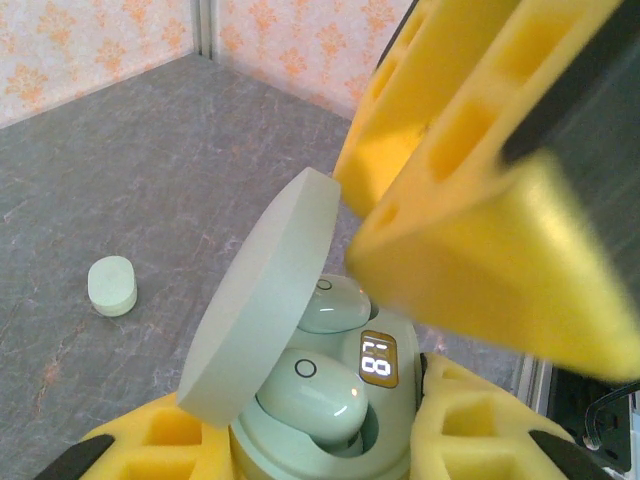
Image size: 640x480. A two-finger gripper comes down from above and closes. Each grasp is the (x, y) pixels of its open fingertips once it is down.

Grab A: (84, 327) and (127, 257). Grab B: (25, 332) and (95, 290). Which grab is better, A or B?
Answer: A

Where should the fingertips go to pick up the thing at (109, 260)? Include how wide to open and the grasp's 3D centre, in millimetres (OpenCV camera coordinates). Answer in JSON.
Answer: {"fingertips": [[80, 301], [148, 282]], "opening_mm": 62, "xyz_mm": [-195, 49, 383]}

